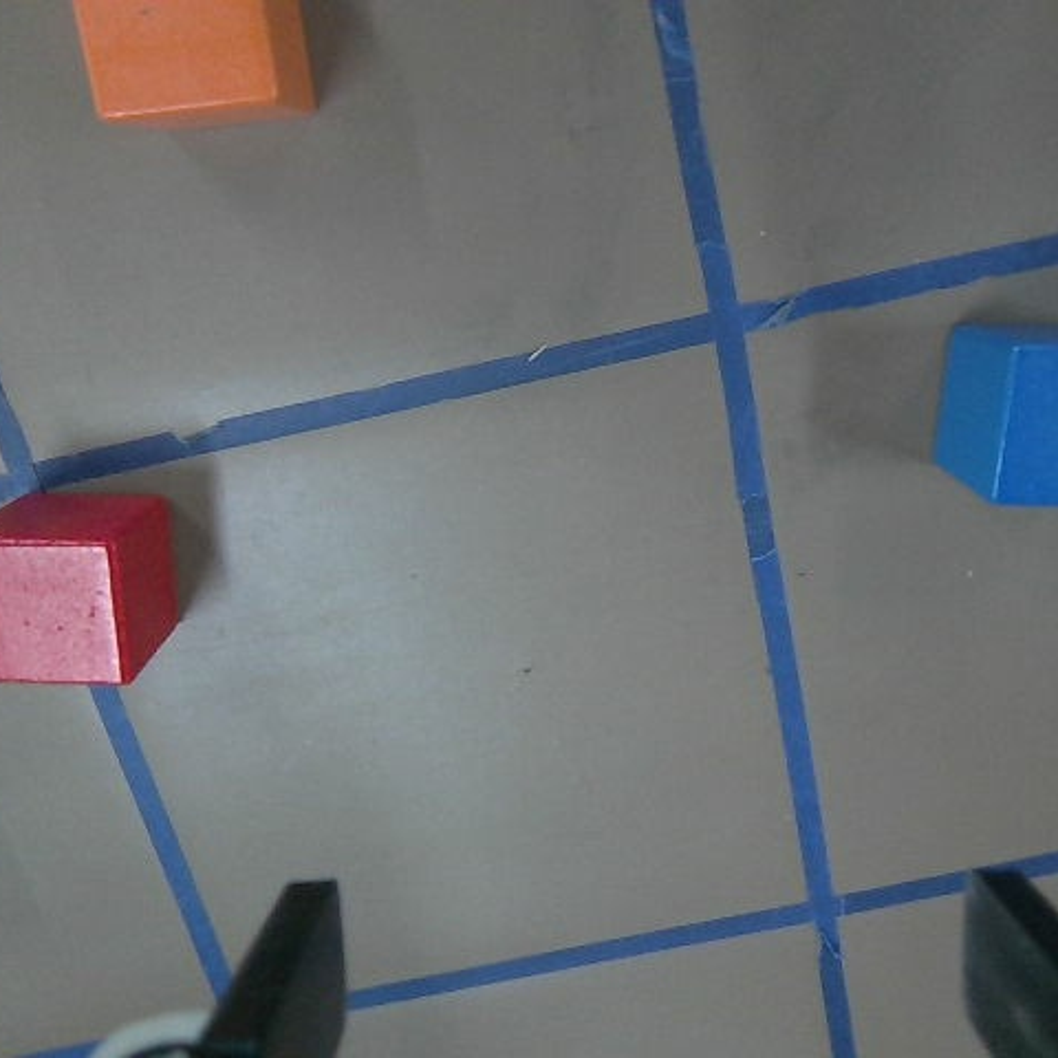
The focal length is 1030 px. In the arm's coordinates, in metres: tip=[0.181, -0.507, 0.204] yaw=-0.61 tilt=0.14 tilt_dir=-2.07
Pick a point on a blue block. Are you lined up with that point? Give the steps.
Blue block: pixel (1054, 408)
Spot straight below the gripper: (595, 549)
Offset right in the image ≈ 0.134 m
Offset up in the image ≈ 0.053 m
Image right, in the arm's axes = (cos(yaw), sin(yaw)) = (cos(-0.61), sin(-0.61)) = (0.820, -0.573)
Image up, in the arm's axes = (-sin(yaw), cos(yaw)) = (0.573, 0.820)
Move = offset right * image right + offset up * image up = 0.134 * (0.820, -0.573) + 0.053 * (0.573, 0.820) = (0.140, -0.033) m
Target = tip + move = (0.181, -0.507) + (0.140, -0.033) = (0.321, -0.540) m
Length of the move = sqrt(0.140^2 + (-0.033)^2) = 0.144 m
Lined up (within 0.02 m)? 0.144 >= 0.02, so no
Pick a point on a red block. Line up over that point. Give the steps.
Red block: pixel (65, 574)
Spot straight below the gripper: (595, 549)
Offset right in the image ≈ -0.163 m
Offset up in the image ≈ 0.010 m (measured parallel to the ground, though from here the point appears below the landing spot)
Image right, in the arm's axes = (cos(yaw), sin(yaw)) = (cos(-0.61), sin(-0.61)) = (0.820, -0.573)
Image up, in the arm's axes = (-sin(yaw), cos(yaw)) = (0.573, 0.820)
Move = offset right * image right + offset up * image up = -0.163 * (0.820, -0.573) + 0.010 * (0.573, 0.820) = (-0.128, 0.102) m
Target = tip + move = (0.181, -0.507) + (-0.128, 0.102) = (0.053, -0.405) m
Length of the move = sqrt((-0.128)^2 + 0.102^2) = 0.164 m
Lined up to begin with (within 0.02 m)? 0.164 >= 0.02, so no
